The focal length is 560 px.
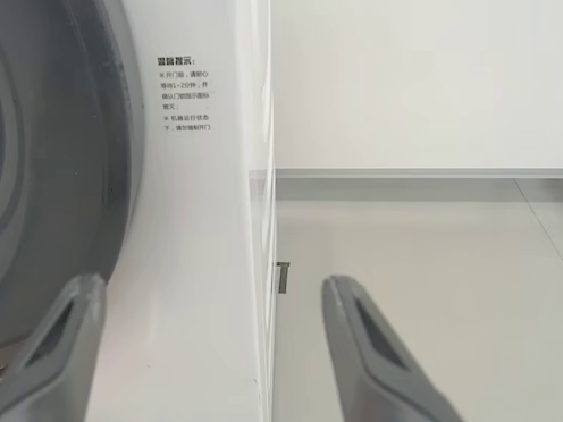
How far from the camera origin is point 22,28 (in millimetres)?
286

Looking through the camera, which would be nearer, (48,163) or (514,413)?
(48,163)

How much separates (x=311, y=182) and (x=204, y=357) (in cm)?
82.3

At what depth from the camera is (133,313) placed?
16.28 inches

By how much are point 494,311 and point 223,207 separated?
604 millimetres

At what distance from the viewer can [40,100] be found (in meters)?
0.300

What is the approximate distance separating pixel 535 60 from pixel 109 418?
856 mm

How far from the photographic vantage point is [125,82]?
30.1 cm

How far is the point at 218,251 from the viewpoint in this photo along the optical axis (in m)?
0.388

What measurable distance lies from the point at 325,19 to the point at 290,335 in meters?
0.508

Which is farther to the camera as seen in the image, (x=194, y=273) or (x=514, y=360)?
(x=514, y=360)

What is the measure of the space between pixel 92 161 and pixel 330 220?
80.7 centimetres

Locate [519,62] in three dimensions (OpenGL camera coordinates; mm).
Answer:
(369, 230, -979)

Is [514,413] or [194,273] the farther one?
[514,413]

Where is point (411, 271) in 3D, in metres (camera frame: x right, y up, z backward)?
(0.206, -0.100, -0.937)

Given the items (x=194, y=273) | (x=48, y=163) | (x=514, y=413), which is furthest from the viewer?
(x=514, y=413)

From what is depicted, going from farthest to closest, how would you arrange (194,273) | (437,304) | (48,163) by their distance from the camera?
(437,304) > (194,273) > (48,163)

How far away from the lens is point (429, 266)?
0.948 m

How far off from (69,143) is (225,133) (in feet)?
0.308

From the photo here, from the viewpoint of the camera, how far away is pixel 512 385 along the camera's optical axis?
717 millimetres

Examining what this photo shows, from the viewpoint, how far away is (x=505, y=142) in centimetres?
104.0

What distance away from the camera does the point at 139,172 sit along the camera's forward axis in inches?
13.52

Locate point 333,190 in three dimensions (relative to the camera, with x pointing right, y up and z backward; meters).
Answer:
(0.102, 0.042, -1.202)
